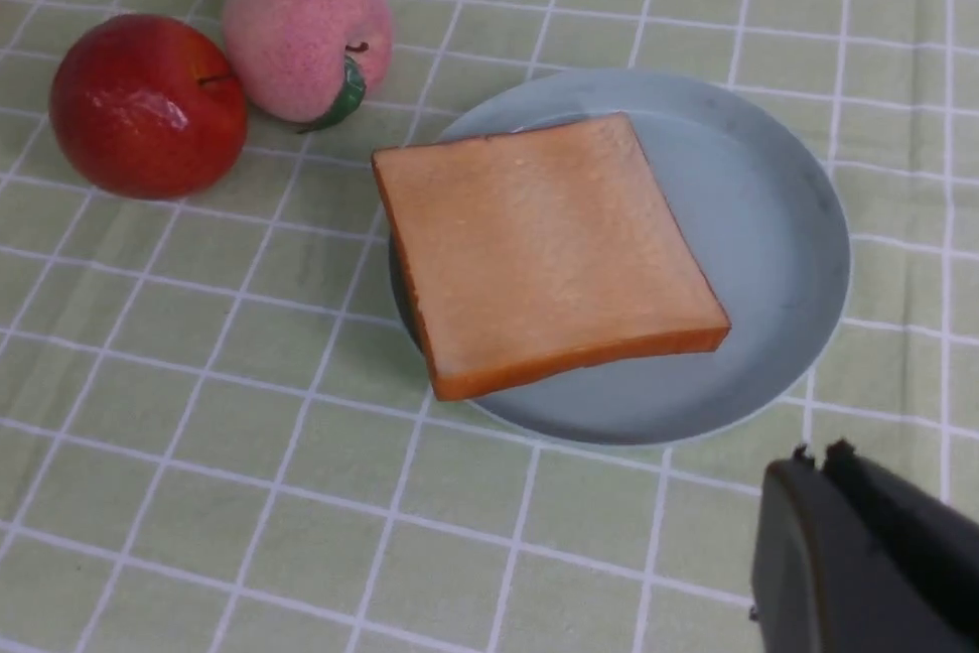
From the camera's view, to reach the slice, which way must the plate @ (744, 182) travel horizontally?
left
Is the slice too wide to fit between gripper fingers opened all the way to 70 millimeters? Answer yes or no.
Yes.
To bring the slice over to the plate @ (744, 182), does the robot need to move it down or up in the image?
up
